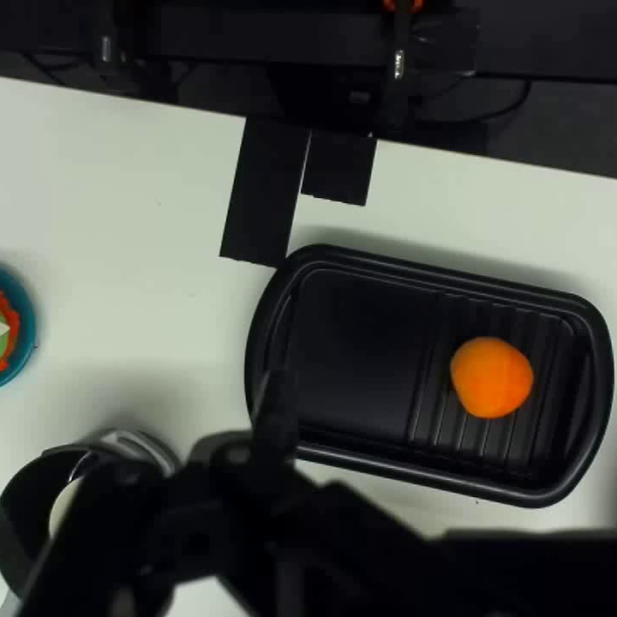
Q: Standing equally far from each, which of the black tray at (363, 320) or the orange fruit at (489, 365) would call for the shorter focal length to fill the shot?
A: the black tray
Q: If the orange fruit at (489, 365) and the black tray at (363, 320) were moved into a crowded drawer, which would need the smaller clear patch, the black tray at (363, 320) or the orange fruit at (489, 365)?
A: the orange fruit
